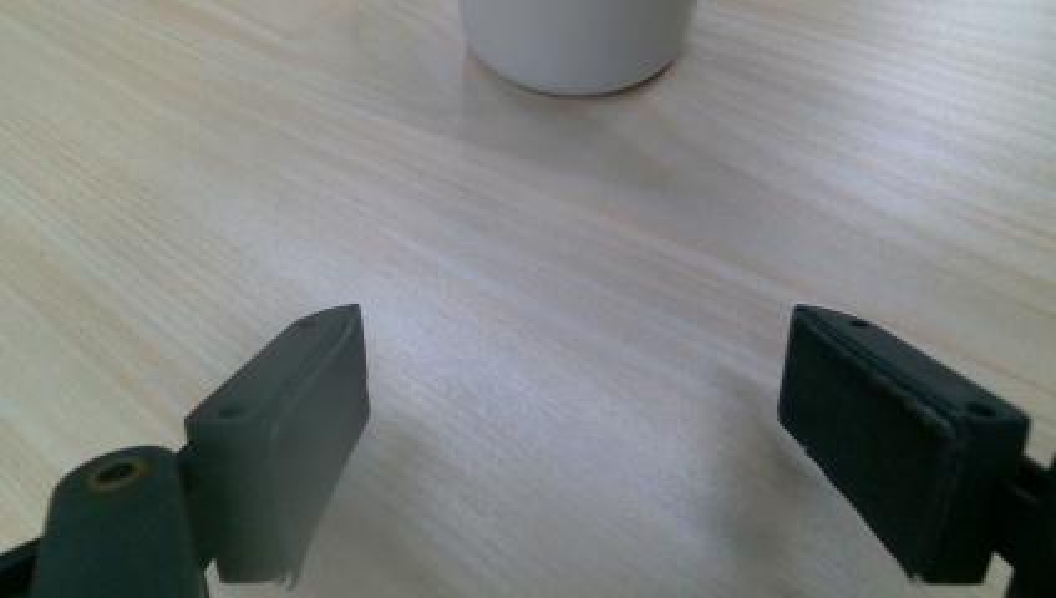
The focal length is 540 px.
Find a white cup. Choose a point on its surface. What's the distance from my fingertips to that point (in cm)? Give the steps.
Where the fingertips would meet: at (569, 330), depth ≈ 11.2 cm
White cup: at (574, 43), depth ≈ 14.1 cm
Ahead = object depth - fingertip depth = 14.1 - 11.2 = 2.9 cm
Right of the fingertips ≈ 0.3 cm
Down from the fingertips ≈ -7.3 cm
Total distance = √(ahead² + right² + down²) = √(2.9² + 0.3² + (-7.3)²) = 7.9 cm
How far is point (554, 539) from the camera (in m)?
0.104
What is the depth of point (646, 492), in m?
0.107
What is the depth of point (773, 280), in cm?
12.8
